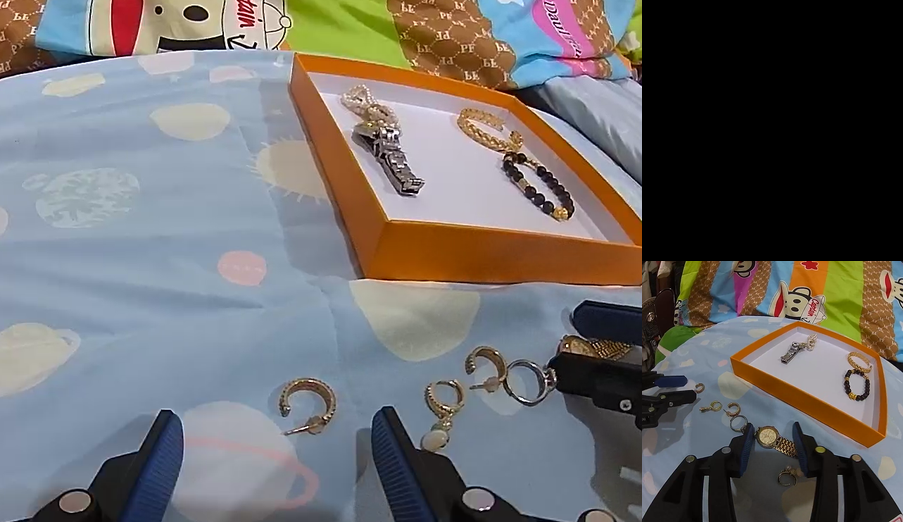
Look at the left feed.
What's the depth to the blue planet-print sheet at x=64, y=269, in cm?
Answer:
I'd estimate 14.9 cm.
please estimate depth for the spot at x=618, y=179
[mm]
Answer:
The spot at x=618, y=179 sits about 370 mm away.
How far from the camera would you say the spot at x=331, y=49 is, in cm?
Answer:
The spot at x=331, y=49 sits about 44.3 cm away.
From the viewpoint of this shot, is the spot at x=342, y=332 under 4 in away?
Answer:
no
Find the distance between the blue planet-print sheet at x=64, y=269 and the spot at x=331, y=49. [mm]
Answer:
roughly 395 mm
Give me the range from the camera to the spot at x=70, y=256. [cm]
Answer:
The spot at x=70, y=256 sits about 15.4 cm away.
